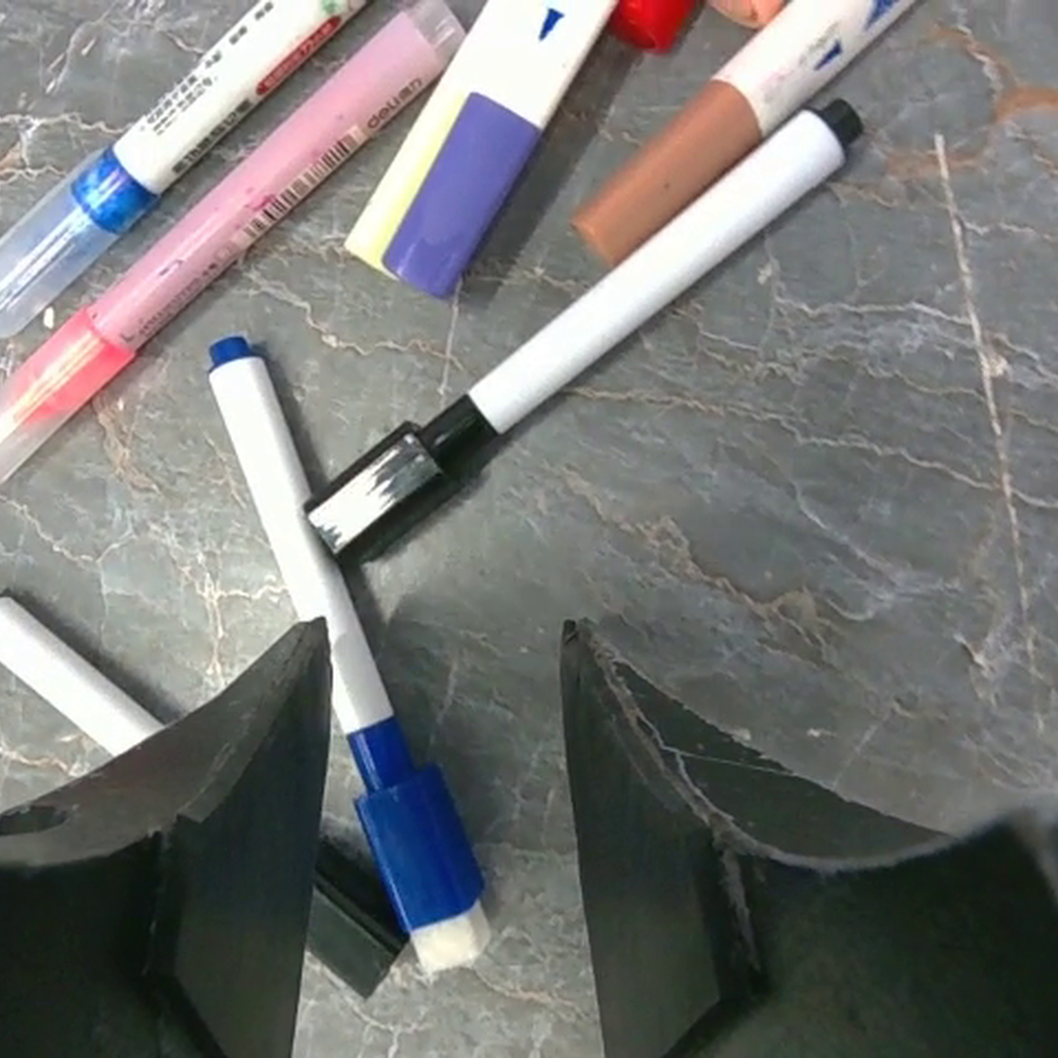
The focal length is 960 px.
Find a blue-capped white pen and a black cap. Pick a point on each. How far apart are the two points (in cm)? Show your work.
Blue-capped white pen: at (404, 810), depth ≈ 15.7 cm
Black cap: at (840, 115), depth ≈ 13.9 cm
Offset across the image ≈ 12.5 cm
Depth offset = 15.7 − 13.9 = 1.8 cm
Distance = √(offset across the image² + depth offset²) = √(12.5² + 1.8²) = 12.6 cm
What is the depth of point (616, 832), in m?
0.083
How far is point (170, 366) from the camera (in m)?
0.177
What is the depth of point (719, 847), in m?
0.065
